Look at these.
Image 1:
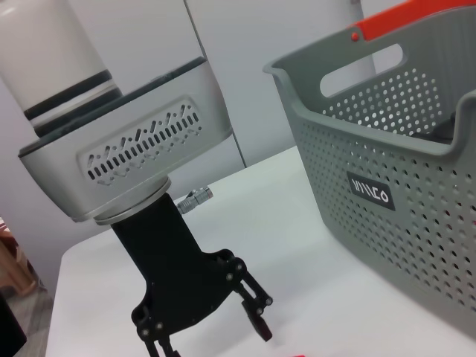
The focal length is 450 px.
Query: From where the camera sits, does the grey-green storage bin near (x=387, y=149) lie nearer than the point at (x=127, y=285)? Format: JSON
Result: {"answer": true}
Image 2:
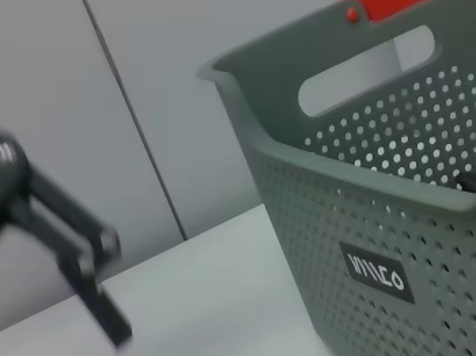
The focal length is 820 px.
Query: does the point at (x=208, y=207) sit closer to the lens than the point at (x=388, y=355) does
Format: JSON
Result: {"answer": false}
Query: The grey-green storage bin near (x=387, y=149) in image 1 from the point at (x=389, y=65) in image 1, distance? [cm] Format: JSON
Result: {"answer_cm": 53.2}
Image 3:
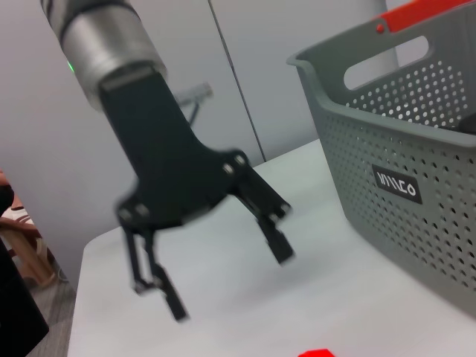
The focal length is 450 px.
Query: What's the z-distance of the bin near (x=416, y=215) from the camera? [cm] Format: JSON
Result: {"answer_cm": 33.9}
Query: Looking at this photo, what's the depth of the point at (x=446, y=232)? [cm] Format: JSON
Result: {"answer_cm": 31.6}
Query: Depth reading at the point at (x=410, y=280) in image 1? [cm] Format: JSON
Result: {"answer_cm": 35.6}
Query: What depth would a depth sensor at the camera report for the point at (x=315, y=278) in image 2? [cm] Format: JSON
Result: {"answer_cm": 46.5}
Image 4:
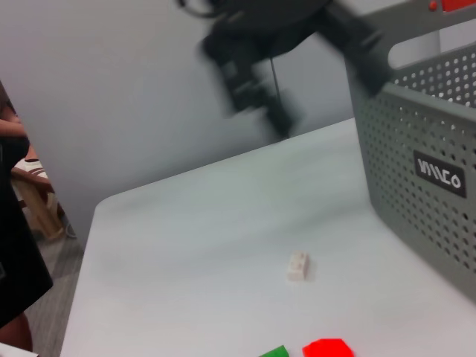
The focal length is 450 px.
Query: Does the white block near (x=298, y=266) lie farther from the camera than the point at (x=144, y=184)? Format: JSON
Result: {"answer": false}
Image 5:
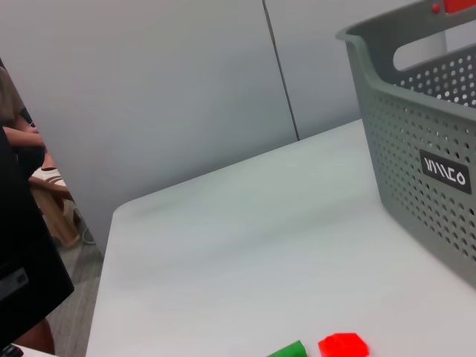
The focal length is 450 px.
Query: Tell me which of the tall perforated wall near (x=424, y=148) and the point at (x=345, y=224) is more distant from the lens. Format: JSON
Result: {"answer": "point at (x=345, y=224)"}
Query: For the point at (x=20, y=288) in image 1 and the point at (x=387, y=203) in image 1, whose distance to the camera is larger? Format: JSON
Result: {"answer": "point at (x=20, y=288) in image 1"}
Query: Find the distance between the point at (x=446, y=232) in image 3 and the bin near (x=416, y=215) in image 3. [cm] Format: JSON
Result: {"answer_cm": 2.8}
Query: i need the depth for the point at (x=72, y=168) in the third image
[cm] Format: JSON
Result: {"answer_cm": 74.0}
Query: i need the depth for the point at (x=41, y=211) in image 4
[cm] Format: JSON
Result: {"answer_cm": 242.7}
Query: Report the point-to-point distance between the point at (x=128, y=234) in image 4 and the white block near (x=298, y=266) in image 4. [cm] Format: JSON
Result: {"answer_cm": 25.8}
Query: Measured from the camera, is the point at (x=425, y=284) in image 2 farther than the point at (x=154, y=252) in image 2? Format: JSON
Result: {"answer": false}
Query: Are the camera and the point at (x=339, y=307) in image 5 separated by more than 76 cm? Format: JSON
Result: {"answer": false}
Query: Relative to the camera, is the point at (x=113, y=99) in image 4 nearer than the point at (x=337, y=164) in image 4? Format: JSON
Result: {"answer": false}
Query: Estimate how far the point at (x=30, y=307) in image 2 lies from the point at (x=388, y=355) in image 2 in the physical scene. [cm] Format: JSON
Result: {"answer_cm": 47.1}
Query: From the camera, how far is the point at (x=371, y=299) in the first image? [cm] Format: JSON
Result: {"answer_cm": 39.3}
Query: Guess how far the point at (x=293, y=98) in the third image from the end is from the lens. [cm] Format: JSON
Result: {"answer_cm": 78.1}
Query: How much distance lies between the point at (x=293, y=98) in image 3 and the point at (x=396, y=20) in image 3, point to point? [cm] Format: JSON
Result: {"answer_cm": 30.1}
